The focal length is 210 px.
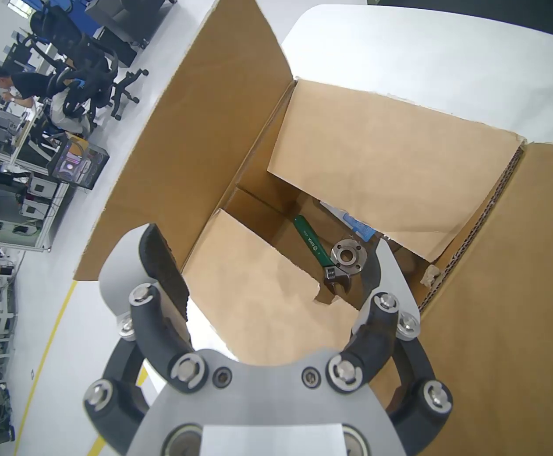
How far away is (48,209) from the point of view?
7.439ft

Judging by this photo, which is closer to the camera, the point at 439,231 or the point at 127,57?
the point at 439,231

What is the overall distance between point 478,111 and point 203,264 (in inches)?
17.80

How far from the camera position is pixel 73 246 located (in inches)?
83.85

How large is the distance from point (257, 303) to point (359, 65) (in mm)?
469

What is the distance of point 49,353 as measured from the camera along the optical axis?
1.98 metres

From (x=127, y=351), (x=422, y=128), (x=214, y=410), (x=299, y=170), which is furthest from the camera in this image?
(x=299, y=170)

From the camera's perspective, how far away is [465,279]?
0.476 feet

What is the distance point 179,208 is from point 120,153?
248.7 centimetres

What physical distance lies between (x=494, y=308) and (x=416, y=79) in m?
0.39

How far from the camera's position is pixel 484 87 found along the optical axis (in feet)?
0.97

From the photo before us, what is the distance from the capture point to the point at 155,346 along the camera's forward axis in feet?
0.21

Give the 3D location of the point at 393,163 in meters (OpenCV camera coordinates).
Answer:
(0.112, -0.062, 0.201)

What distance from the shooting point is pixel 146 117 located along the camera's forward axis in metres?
1.99

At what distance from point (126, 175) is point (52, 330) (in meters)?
3.20

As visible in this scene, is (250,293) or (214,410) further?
(250,293)

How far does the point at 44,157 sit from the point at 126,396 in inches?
127.07

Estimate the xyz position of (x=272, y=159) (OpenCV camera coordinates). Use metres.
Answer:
(-0.006, -0.094, 0.289)

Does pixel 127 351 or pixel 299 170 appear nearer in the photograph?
pixel 127 351

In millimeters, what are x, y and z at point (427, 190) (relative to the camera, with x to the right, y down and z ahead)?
(136, -34, 188)

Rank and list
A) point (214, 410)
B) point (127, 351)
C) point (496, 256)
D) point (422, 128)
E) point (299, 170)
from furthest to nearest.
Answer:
point (299, 170), point (422, 128), point (496, 256), point (127, 351), point (214, 410)

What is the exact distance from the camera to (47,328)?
2.10 m

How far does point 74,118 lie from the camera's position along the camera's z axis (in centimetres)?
242.5
